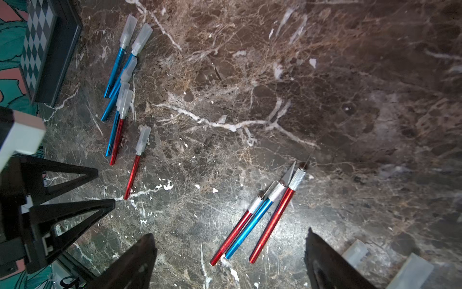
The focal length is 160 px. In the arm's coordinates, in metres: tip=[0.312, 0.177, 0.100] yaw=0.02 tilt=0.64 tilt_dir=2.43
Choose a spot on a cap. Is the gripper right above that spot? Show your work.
Cap: pixel (130, 24)
Where the gripper would land: (268, 197)
Error right in the picture ≈ -0.213 m
Error up in the picture ≈ 0.217 m
Picture right, in the arm's axes = (cos(yaw), sin(yaw)) = (cos(0.02), sin(0.02)) = (1.000, 0.020)
Picture up, in the arm's axes = (-sin(yaw), cos(yaw)) = (-0.020, 1.000)
Move = error right × picture right + error up × picture up = -0.213 × (1.000, 0.020) + 0.217 × (-0.020, 1.000) = (-0.217, 0.213) m
New position = tip + move = (0.312, 0.177) + (-0.217, 0.213) = (0.095, 0.390) m
Length of the move = √((-0.217)² + 0.213²) = 0.304 m
Lined up (within 0.02 m)? 0.304 ≥ 0.02, so no
